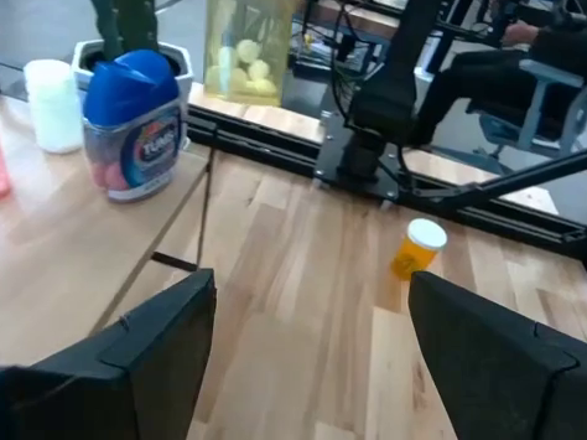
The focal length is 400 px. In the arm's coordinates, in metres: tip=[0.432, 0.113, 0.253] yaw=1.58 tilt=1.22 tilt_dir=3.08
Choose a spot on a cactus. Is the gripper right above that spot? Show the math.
Cactus: at (126, 22)
Spot straight below the gripper: below the picture
Offset right in the picture ~ -0.171 m
Offset up in the picture ~ 0.388 m
Picture right, in the arm's axes = (cos(yaw), sin(yaw)) = (cos(1.58), sin(1.58)) = (-0.009, 1.000)
Picture up, in the arm's axes = (-sin(yaw), cos(yaw)) = (-1.000, -0.009)
Move = offset right * picture right + offset up * picture up = -0.171 * (-0.009, 1.000) + 0.388 * (-1.000, -0.009) = (-0.386, -0.174) m
Target = tip + move = (0.432, 0.113) + (-0.386, -0.174) = (0.046, -0.061) m
Distance to move = sqrt((-0.386)**2 + (-0.174)**2) = 0.423 m
Lined up (within 0.02 m)? 0.423 >= 0.02, so no
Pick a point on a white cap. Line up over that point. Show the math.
White cap: at (426, 234)
Spot straight below the gripper: below the picture
Offset right in the picture ~ 0.193 m
Offset up in the picture ~ 0.271 m
Picture right, in the arm's axes = (cos(yaw), sin(yaw)) = (cos(1.58), sin(1.58)) = (-0.009, 1.000)
Picture up, in the arm's axes = (-sin(yaw), cos(yaw)) = (-1.000, -0.009)
Move = offset right * picture right + offset up * picture up = 0.193 * (-0.009, 1.000) + 0.271 * (-1.000, -0.009) = (-0.273, 0.191) m
Target = tip + move = (0.432, 0.113) + (-0.273, 0.191) = (0.159, 0.304) m
Distance to move = sqrt((-0.273)**2 + 0.191**2) = 0.333 m
Lined up to begin with (within 0.02 m)? 0.333 >= 0.02, so no
